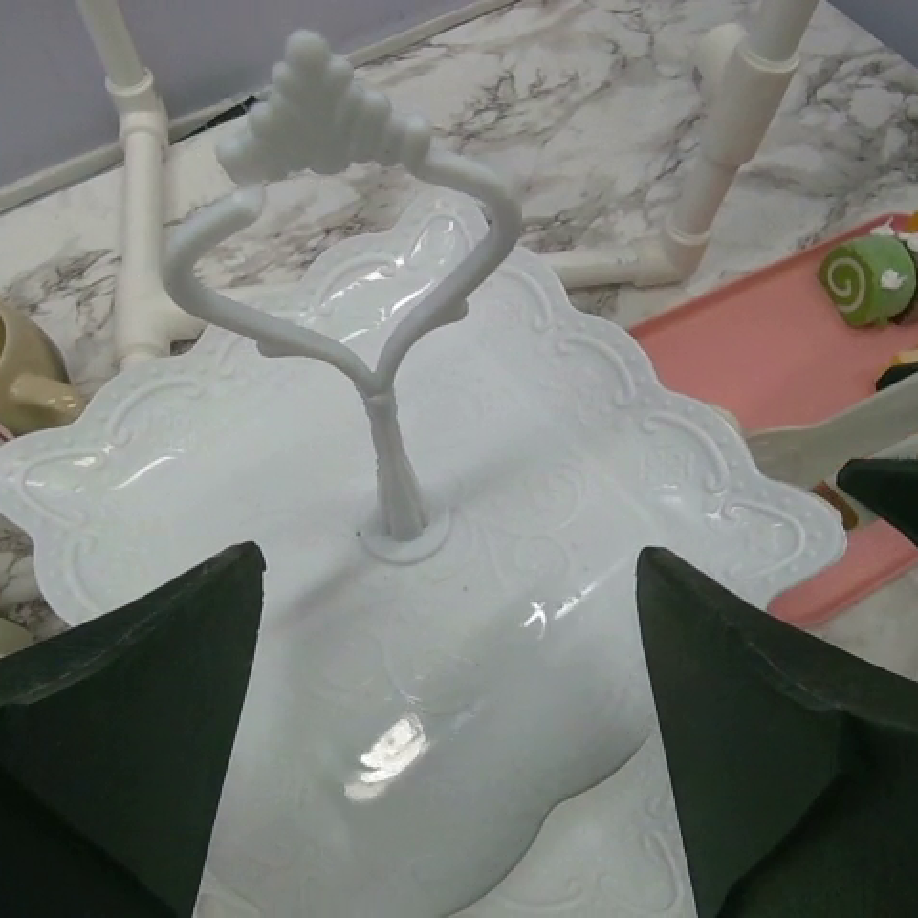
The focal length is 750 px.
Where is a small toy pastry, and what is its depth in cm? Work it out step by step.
Pixel: (869, 282)
Edges: (849, 241), (894, 317)
Size in pixels = √((894 − 849)² + (317 − 241)²) = 88 px
Physical size ≈ 6.0 cm
Depth = focal length × physical size ÷ size in pixels = 750 × 6.0 ÷ 88 = 51.1 cm
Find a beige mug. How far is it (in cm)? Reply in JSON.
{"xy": [23, 383], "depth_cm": 39.2}
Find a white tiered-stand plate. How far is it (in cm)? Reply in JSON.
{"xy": [435, 699], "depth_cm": 16.1}
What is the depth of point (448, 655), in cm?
16.6
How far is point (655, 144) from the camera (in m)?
0.601
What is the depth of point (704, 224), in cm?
48.6
